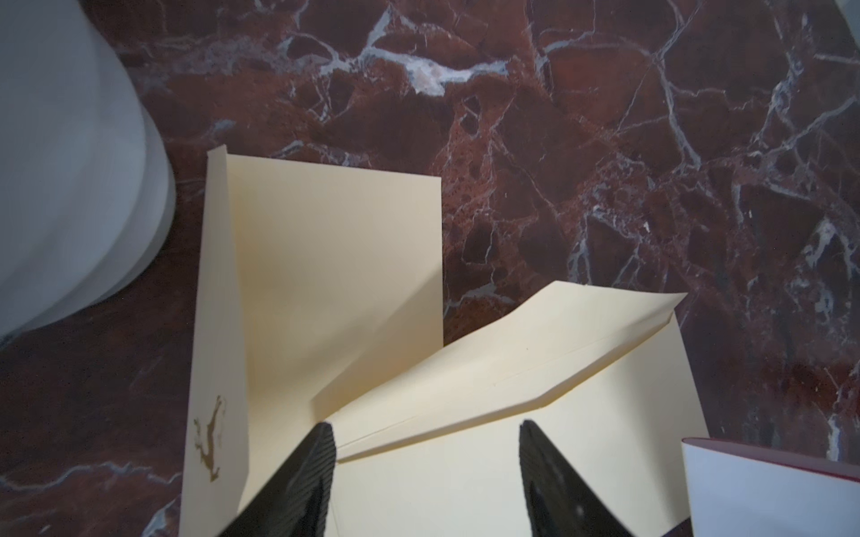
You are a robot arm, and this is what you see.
Q: vertical distance from gripper axis to the white plant pot at pixel (70,161) (end-effector frame), in cm? Roughly is fine.
A: 8 centimeters up
Q: vertical distance from gripper axis to the paper at pixel (768,487) (end-effector frame), in cm? Roughly is fine.
A: 5 centimeters down
Q: To grab the paper at pixel (768,487), do I steer left or right?
A: right
Q: Determine the left-right offset of the white plant pot at pixel (70,161) from the fingertips. Give it in cm. Roughly is fine.
A: 8 centimeters to the left
